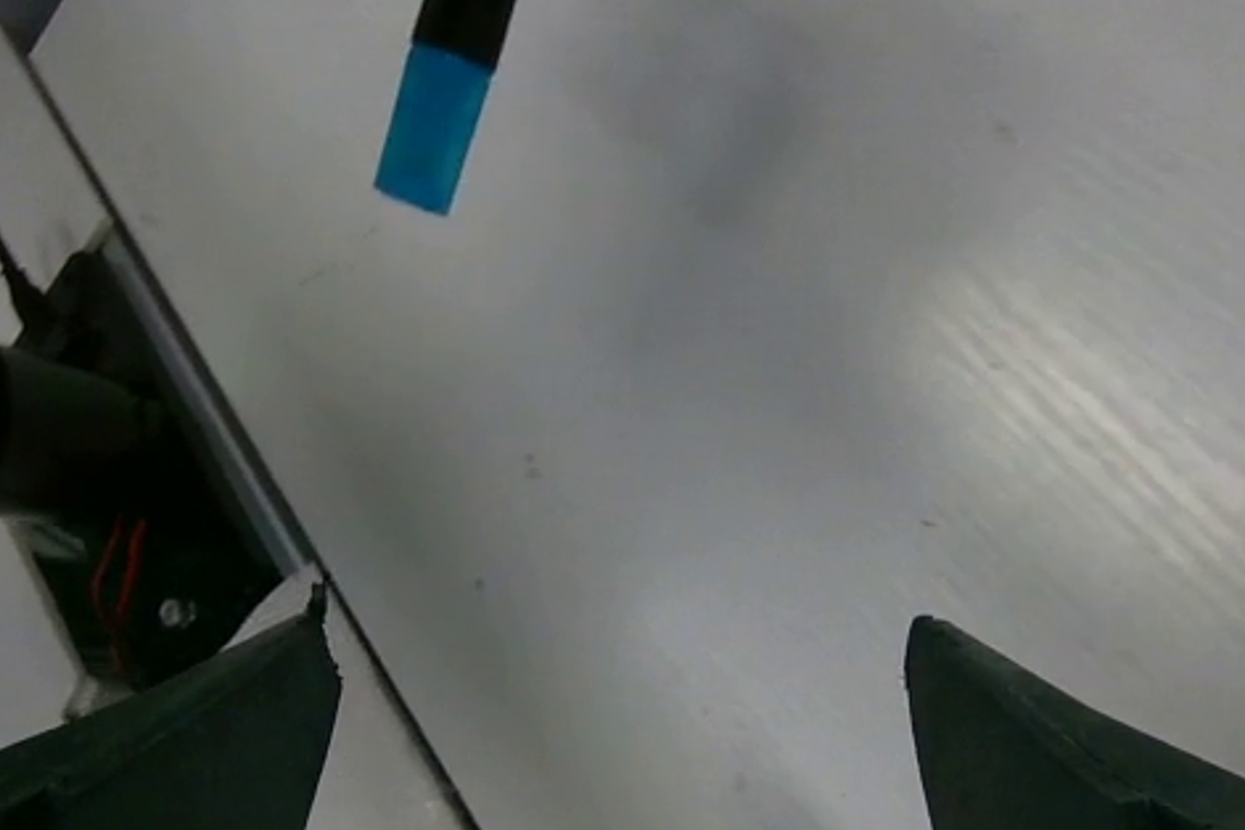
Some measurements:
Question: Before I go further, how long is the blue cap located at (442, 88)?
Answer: 32 mm

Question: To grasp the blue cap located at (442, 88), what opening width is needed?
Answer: 18 mm

